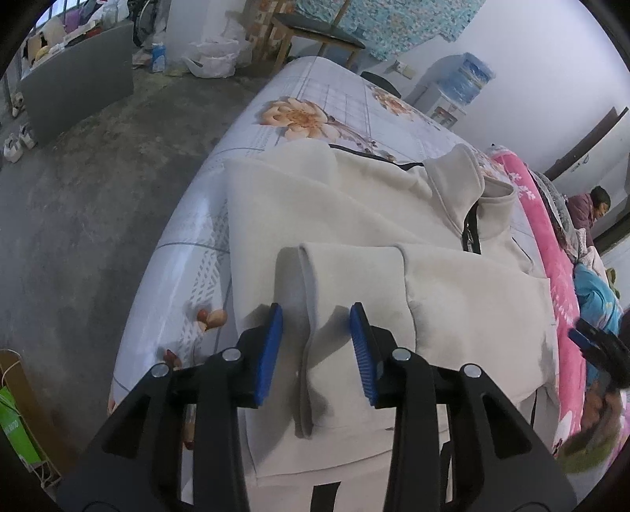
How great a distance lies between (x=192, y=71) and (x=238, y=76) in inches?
10.43

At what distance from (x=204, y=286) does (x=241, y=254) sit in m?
0.031

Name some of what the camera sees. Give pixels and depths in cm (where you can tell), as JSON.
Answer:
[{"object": "cuff", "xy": [307, 275], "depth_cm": 12.4}, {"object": "person", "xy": [591, 205]}, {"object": "concrete floor", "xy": [79, 196]}, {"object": "cream zip-neck sweatshirt", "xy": [354, 205], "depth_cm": 16.5}, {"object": "wooden chair", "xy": [315, 31]}]

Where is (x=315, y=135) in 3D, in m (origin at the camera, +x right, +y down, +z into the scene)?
(-0.002, -0.115, 0.221)

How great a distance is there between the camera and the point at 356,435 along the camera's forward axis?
104 millimetres

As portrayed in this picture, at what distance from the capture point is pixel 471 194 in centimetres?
22.1

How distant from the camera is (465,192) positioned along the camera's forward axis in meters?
0.219

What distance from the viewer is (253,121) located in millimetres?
210

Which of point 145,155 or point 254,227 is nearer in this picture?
point 254,227

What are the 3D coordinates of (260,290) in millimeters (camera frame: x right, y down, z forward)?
(-28, 20, 120)

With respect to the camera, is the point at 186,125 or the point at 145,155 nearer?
the point at 145,155

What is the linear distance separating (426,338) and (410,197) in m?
0.137

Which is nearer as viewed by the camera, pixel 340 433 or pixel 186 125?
pixel 340 433

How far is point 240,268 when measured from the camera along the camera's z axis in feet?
0.392

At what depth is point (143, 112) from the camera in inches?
27.88

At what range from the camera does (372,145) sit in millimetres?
258

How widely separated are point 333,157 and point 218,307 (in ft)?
0.446

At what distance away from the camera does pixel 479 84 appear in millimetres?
1060
